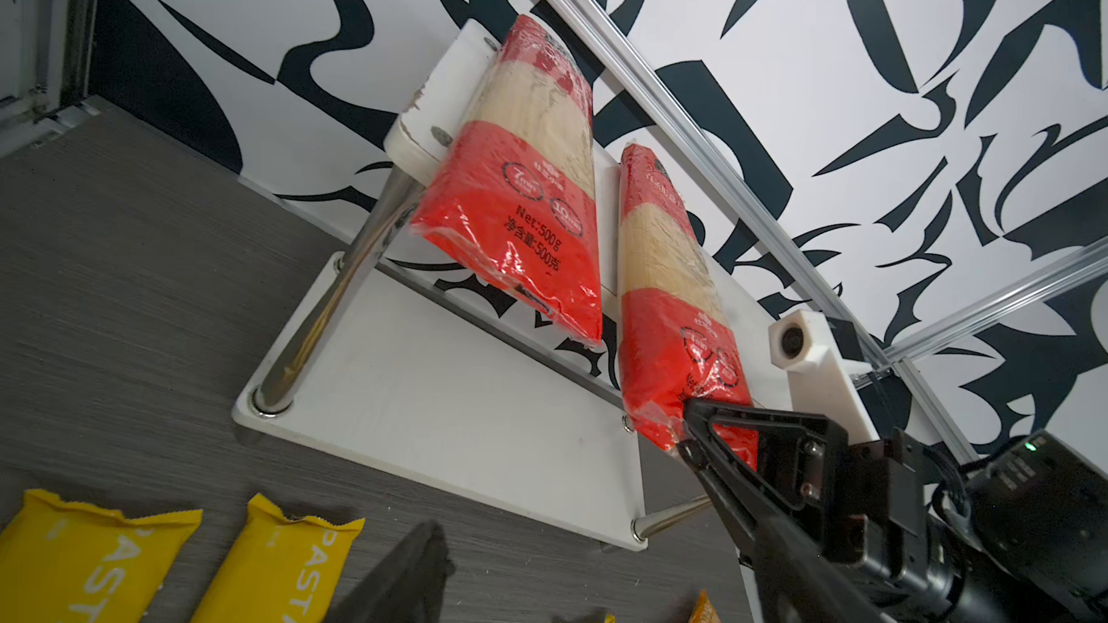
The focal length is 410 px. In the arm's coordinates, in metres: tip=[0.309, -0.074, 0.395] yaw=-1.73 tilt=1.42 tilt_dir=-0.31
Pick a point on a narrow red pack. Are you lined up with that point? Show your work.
Narrow red pack: pixel (507, 205)
Going straight down, the gripper lands: below the picture
Gap right in the picture ≈ -0.044 m
Gap up in the picture ≈ 0.109 m
Picture right, in the arm's axes = (cos(yaw), sin(yaw)) = (cos(-1.73), sin(-1.73)) = (-0.159, -0.987)
Picture up, in the arm's axes = (-sin(yaw), cos(yaw)) = (0.987, -0.159)
Move = gap right × picture right + gap up × picture up = -0.044 × (-0.159, -0.987) + 0.109 × (0.987, -0.159) = (0.115, 0.026) m
Target = tip + move = (0.309, -0.074) + (0.115, 0.026) = (0.424, -0.048) m
Length of the move = √(0.115² + 0.026²) = 0.118 m
Lined up (within 0.02 m)? 0.118 ≥ 0.02, so no
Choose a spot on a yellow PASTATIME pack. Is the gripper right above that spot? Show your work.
Yellow PASTATIME pack: pixel (123, 560)
Going straight down, the gripper lands: below the picture
Gap right in the picture ≈ -0.094 m
Gap up in the picture ≈ 0.070 m
Picture right, in the arm's axes = (cos(yaw), sin(yaw)) = (cos(-1.73), sin(-1.73)) = (-0.159, -0.987)
Picture up, in the arm's axes = (-sin(yaw), cos(yaw)) = (0.987, -0.159)
Move = gap right × picture right + gap up × picture up = -0.094 × (-0.159, -0.987) + 0.070 × (0.987, -0.159) = (0.084, 0.082) m
Target = tip + move = (0.309, -0.074) + (0.084, 0.082) = (0.393, 0.008) m
Length of the move = √(0.084² + 0.082²) = 0.117 m
Lined up (within 0.02 m)? 0.117 ≥ 0.02, so no
